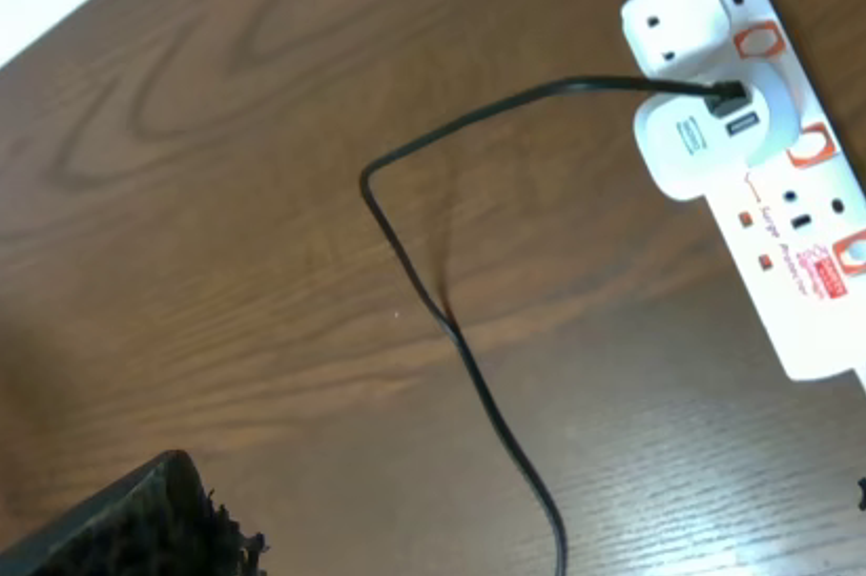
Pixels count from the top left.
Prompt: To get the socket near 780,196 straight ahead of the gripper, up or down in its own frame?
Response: The gripper should go down.

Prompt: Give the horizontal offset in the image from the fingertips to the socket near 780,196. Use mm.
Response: My estimate is 120mm to the right.

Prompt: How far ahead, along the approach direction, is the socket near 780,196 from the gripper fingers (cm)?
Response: 23.1cm in the pointing direction.

